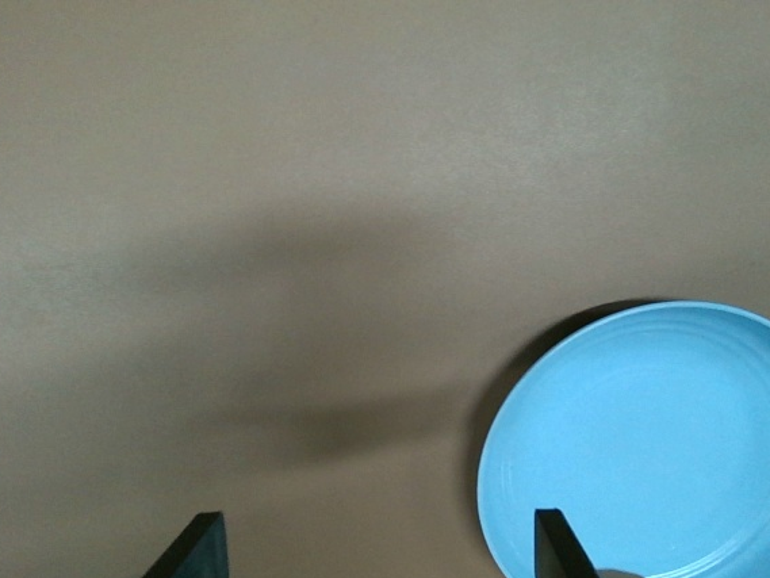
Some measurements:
- the blue plate @ (x=663, y=454) sideways correction: right by 15.2 centimeters
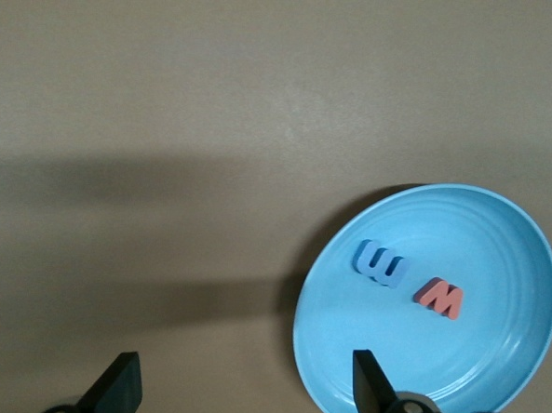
- the blue letter @ (x=382, y=264) sideways correction: right by 9.0 centimeters
